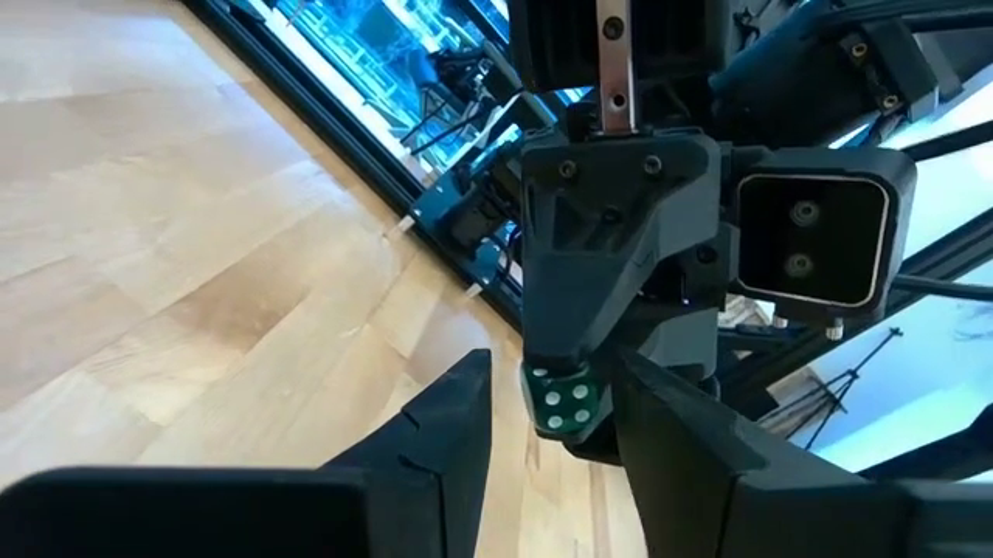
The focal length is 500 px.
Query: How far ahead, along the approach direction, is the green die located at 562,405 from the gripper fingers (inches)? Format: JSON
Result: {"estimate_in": 0.4}
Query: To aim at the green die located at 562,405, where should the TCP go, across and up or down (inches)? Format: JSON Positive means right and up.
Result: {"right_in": 0.2, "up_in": -0.6}
